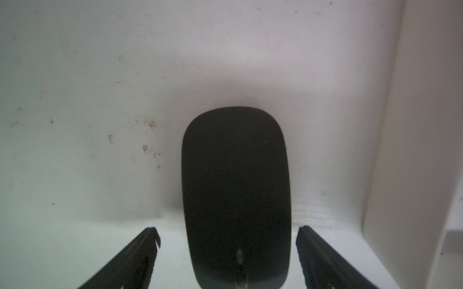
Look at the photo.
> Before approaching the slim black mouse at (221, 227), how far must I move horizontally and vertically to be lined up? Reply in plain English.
0.004 m left and 0.013 m up to line up with the slim black mouse.
